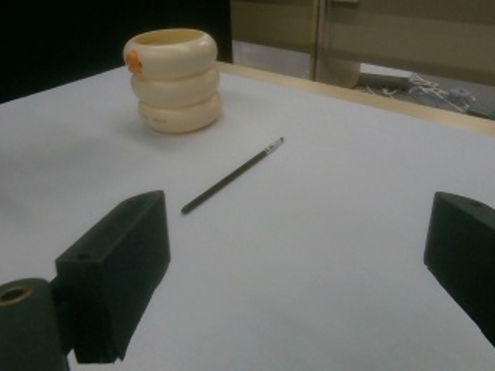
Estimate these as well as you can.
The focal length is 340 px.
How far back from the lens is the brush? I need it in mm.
323
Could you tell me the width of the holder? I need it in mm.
96
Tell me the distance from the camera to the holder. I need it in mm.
362
